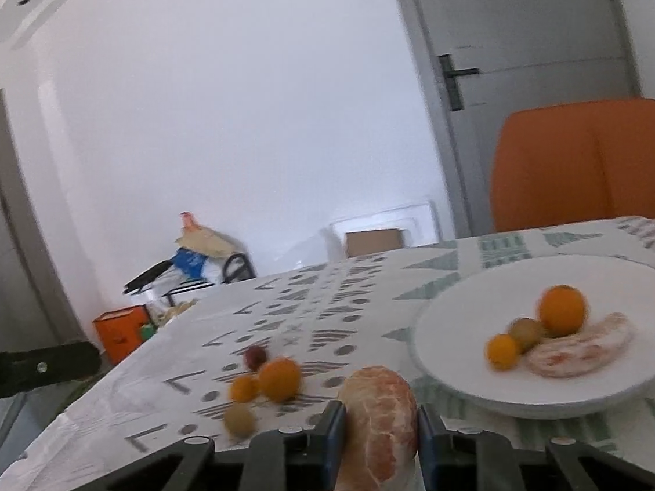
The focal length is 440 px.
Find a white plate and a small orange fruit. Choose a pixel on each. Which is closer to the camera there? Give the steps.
White plate: pixel (453, 328), depth ≈ 33.4 cm
Small orange fruit: pixel (502, 352), depth ≈ 29.1 cm
Compare the depths: 29.1 < 33.4
Closer: small orange fruit
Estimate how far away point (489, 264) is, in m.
0.477
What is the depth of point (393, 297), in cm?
46.9
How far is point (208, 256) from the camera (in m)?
1.910
